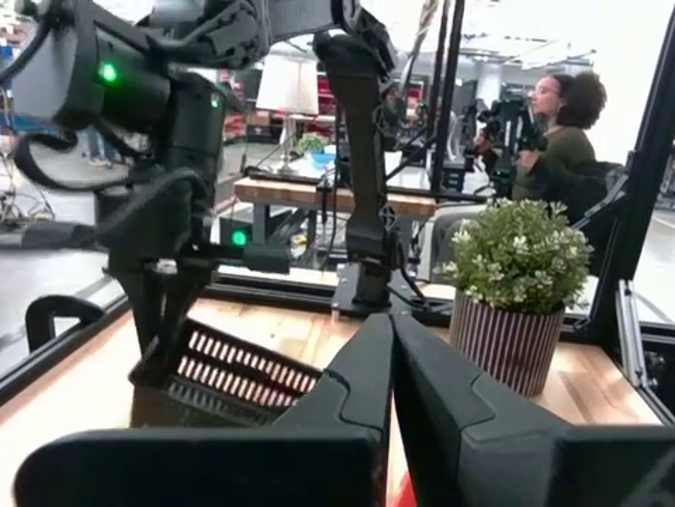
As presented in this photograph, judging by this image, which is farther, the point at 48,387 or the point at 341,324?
the point at 341,324

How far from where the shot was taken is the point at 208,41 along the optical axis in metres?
0.298

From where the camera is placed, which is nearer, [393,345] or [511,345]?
[393,345]

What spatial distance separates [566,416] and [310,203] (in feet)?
4.414

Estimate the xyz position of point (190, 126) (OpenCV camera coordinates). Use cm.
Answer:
(-9.6, -8.3, 30.2)

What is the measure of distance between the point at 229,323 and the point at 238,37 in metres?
0.460

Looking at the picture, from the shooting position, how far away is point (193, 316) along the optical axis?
700mm

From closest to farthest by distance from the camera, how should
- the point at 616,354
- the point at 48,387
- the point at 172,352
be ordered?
the point at 172,352 < the point at 48,387 < the point at 616,354

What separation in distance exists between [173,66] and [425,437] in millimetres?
291

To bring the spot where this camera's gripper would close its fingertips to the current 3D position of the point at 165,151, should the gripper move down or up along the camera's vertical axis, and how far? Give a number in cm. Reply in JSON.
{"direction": "up", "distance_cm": 8.7}

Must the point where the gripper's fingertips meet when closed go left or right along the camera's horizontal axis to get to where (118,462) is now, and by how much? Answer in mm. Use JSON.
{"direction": "left", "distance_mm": 31}

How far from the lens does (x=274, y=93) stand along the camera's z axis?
1844 millimetres

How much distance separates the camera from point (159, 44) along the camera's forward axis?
0.285 meters

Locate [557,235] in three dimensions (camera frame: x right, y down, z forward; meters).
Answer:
(0.250, -0.020, 0.506)

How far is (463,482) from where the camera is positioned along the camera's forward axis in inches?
2.37

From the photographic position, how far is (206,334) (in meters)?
0.352

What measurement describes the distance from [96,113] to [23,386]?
386mm

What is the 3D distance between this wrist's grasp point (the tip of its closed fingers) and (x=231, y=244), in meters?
0.240

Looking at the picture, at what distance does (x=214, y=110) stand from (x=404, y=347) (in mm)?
263

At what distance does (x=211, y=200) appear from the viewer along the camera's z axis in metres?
0.324

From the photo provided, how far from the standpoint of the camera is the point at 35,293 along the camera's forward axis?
2.580m

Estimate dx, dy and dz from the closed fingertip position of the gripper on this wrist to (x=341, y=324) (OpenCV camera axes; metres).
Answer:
(-0.008, 0.090, 0.600)

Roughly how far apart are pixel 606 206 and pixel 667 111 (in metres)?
0.141

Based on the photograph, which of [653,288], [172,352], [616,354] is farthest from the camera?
[653,288]

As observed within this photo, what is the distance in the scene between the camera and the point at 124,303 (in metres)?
0.689

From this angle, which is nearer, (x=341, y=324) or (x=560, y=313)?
(x=560, y=313)

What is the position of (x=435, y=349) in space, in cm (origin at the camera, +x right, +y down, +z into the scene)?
(1.8, 1.8, 8.3)
